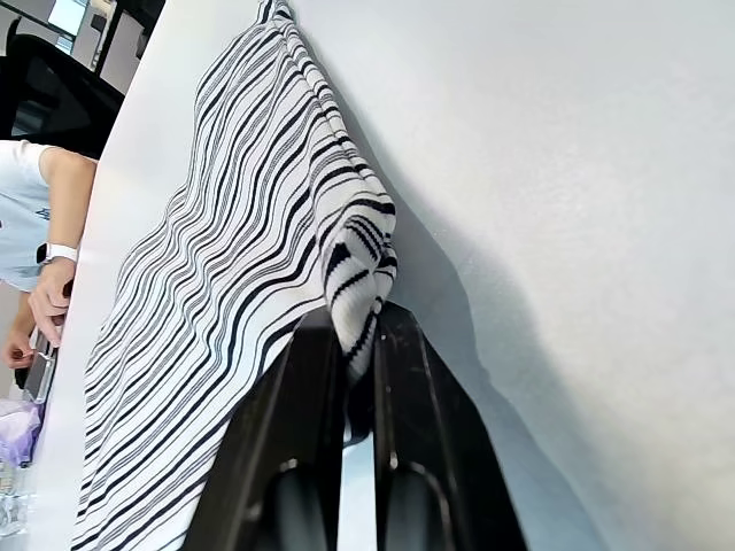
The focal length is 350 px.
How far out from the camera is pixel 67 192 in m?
0.732

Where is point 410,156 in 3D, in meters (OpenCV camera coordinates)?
(0.014, -0.046, 0.117)

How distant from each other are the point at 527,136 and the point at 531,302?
0.149 feet

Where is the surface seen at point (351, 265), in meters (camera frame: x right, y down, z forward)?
(-0.004, -0.007, 0.083)

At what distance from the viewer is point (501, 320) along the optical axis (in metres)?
0.087

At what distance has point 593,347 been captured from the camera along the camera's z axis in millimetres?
75

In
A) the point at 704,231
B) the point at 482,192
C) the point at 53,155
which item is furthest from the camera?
the point at 53,155

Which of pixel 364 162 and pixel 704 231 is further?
pixel 364 162

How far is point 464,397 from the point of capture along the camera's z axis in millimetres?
62

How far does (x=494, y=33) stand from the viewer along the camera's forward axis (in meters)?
0.107

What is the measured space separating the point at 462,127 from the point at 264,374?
0.092m

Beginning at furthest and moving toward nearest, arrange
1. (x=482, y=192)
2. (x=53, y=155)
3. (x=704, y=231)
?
(x=53, y=155), (x=482, y=192), (x=704, y=231)

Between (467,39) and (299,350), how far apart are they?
0.377ft

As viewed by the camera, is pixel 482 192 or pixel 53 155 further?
pixel 53 155

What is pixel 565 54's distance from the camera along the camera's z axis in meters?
0.091

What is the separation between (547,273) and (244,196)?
147 mm

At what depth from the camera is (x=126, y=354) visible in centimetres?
25.4

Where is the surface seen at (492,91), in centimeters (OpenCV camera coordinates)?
(3.6, -6.0, 10.3)

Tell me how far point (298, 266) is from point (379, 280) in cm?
5.1

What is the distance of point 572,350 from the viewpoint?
77 millimetres

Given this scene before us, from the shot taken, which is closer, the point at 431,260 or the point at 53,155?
the point at 431,260

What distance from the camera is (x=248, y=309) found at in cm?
14.2
